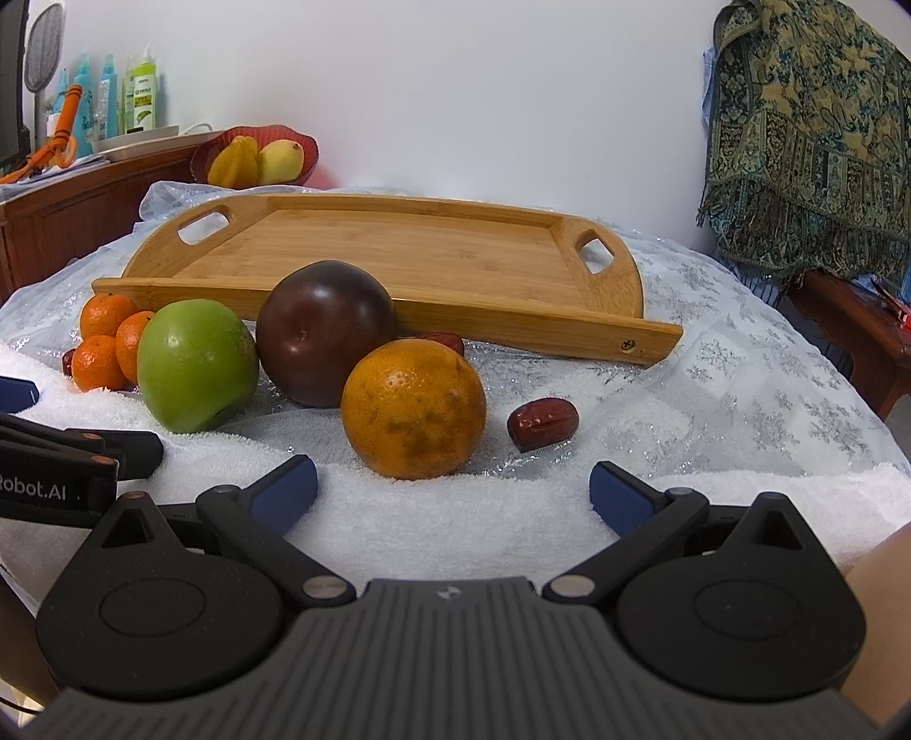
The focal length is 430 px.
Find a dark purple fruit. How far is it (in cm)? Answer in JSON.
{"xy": [330, 312], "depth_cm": 16.3}
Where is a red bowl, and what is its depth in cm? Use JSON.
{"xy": [204, 150], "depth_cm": 56.3}
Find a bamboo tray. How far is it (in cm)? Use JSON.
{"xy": [476, 271], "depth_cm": 30.0}
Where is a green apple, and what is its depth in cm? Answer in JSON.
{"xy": [197, 366], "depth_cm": 14.3}
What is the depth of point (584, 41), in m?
0.557
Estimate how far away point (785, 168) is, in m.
0.491
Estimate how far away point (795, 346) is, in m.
0.300
